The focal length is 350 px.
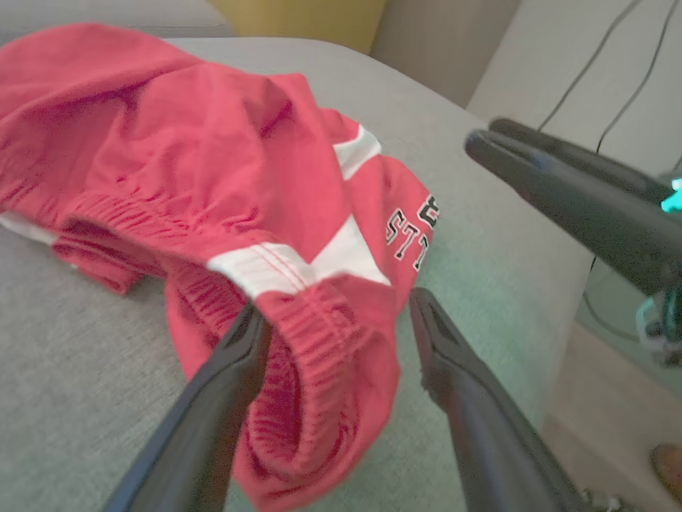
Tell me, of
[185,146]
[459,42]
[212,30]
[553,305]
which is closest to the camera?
[185,146]

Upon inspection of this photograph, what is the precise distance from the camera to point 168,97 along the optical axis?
16.1cm

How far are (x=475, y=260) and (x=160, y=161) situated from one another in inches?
8.71

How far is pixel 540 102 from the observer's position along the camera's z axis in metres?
0.884

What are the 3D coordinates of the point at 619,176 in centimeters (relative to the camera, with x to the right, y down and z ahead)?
(12.3, -3.5, 15.2)

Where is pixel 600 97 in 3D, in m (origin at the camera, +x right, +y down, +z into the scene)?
(0.609, -0.373, 0.808)

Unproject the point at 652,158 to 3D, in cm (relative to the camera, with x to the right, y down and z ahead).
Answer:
(72.7, -22.7, 79.4)

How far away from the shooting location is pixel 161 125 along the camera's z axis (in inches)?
6.18

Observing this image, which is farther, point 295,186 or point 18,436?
point 295,186

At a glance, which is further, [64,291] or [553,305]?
[553,305]

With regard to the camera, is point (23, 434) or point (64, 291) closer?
point (23, 434)

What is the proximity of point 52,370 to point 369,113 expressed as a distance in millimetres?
339

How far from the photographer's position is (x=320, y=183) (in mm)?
164

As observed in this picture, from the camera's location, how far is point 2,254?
0.131m

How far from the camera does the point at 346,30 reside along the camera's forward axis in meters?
0.709

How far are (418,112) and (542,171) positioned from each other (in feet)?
1.030

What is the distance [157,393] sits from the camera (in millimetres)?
122

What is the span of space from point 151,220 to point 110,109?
0.237 ft

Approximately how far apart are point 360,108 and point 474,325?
0.253 metres

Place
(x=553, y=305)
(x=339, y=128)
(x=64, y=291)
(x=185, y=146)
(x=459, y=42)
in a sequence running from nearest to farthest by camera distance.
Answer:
1. (x=64, y=291)
2. (x=185, y=146)
3. (x=339, y=128)
4. (x=553, y=305)
5. (x=459, y=42)

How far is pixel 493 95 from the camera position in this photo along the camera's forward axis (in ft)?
3.094

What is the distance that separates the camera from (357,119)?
13.46 inches
